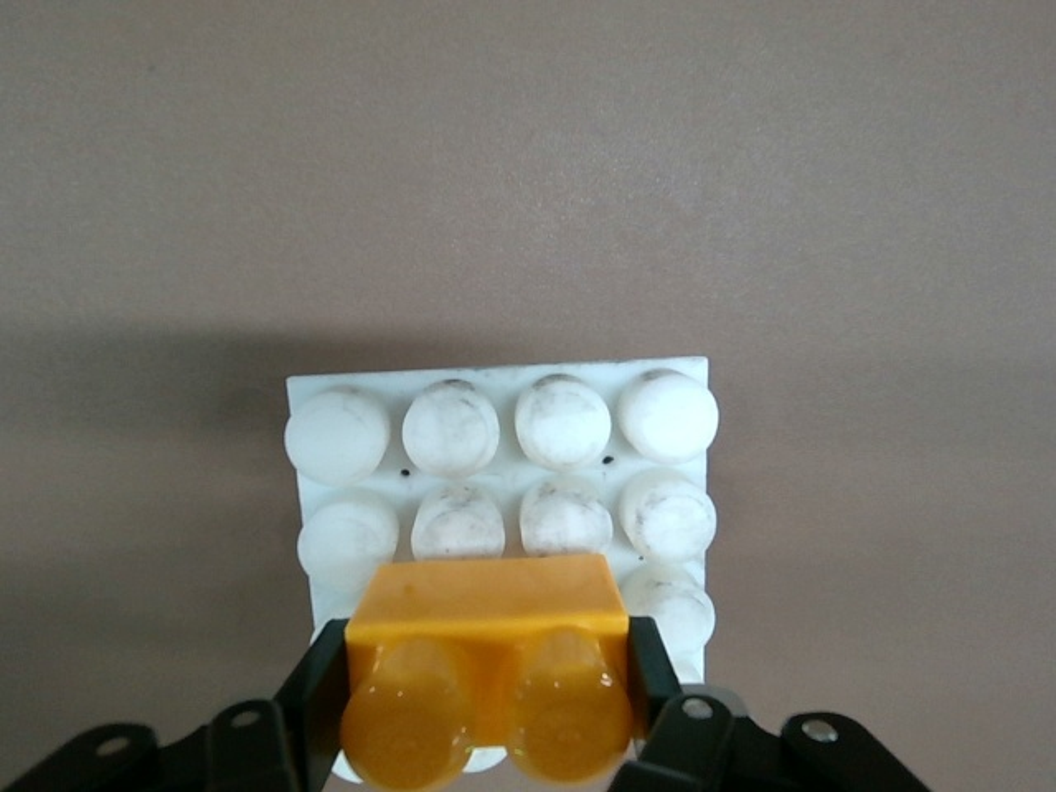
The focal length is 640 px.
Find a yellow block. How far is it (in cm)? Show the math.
Position in the image: (504, 650)
Endpoints: (351, 678), (625, 667)
Span in pixels = sqrt((625 - 351)**2 + (678 - 667)**2) = 274 px
Real span ~ 6.0 cm
Distance = focal length * real span / span in pixels = 640 * 6.0 / 274 = 14.0 cm
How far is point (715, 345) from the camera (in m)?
0.204
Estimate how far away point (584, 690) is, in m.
0.124
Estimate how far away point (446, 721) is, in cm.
12.3
